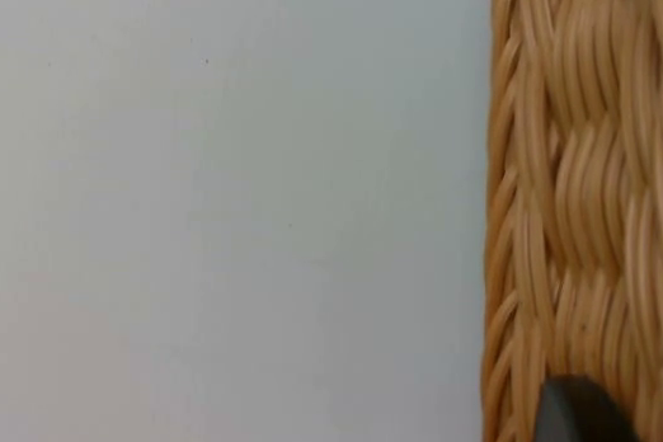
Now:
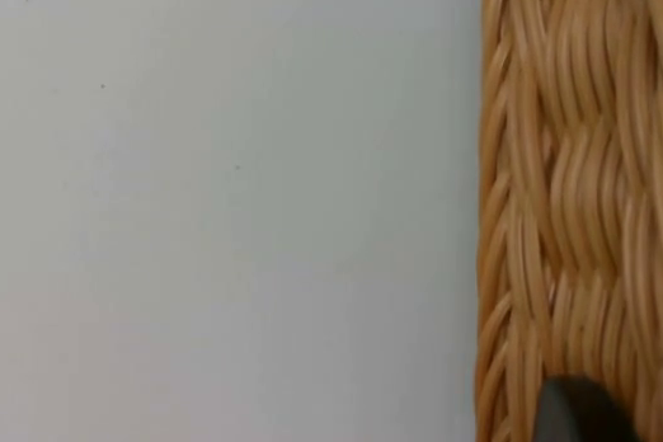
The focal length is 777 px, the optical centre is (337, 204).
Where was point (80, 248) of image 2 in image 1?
[66, 127]
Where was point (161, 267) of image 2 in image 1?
[140, 150]
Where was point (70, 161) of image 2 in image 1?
[57, 52]
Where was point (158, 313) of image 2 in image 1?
[137, 190]
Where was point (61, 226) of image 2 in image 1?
[49, 107]
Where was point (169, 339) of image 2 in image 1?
[147, 214]
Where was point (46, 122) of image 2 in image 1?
[36, 16]
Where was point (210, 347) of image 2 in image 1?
[185, 224]
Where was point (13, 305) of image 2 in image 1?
[6, 172]
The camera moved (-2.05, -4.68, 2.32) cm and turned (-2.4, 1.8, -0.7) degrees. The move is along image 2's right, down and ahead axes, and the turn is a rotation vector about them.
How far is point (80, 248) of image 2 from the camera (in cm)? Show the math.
Same point in image 1: (66, 127)
Lens distortion: small
Without the rotation = (66, 127) rotated by (2.4, -1.8, 0.7) degrees = (38, 89)
Parallax in y = 89 - 248 = -159 px
Pixels from centre = 89 - 204 = -115 px
Depth = (focal length * move down - pixels from centre * move ahead) / parallax = (777 * (-4.68) - (-115) * 2.32) / (-159) = (-3636.36 - (-266.8)) / (-159) = -3369.56 / (-159) = 21.2 cm
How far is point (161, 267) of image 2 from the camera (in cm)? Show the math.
Same point in image 1: (140, 150)
Lens distortion: small
Without the rotation = (140, 150) rotated by (2.4, -1.8, 0.7) degrees = (114, 114)
Parallax in y = 114 - 267 = -153 px
Pixels from centre = 114 - 204 = -90 px
Depth = (focal length * move down - pixels from centre * move ahead) / parallax = (777 * (-4.68) - (-90) * 2.32) / (-153) = (-3636.36 - (-208.8)) / (-153) = -3427.56 / (-153) = 22.4 cm
